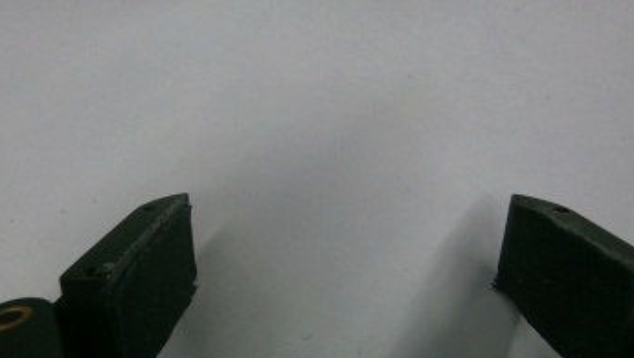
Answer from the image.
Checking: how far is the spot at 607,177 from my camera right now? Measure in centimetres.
From the viewpoint of this photo, the spot at 607,177 is 12.2 cm away.
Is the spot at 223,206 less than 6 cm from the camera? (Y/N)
N
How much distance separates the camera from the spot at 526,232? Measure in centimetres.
Measured from the camera, the spot at 526,232 is 8.1 cm away.
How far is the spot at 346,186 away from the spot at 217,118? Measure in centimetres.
Taking depth into account, the spot at 346,186 and the spot at 217,118 are 4.8 cm apart.
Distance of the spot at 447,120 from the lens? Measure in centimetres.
The distance from the camera to the spot at 447,120 is 13.2 cm.
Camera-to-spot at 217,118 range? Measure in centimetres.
Measured from the camera, the spot at 217,118 is 13.2 cm away.
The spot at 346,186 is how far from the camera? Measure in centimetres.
From where the picture was taken, the spot at 346,186 is about 12.0 cm away.
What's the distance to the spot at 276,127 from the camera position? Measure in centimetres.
From where the picture was taken, the spot at 276,127 is about 13.0 cm away.
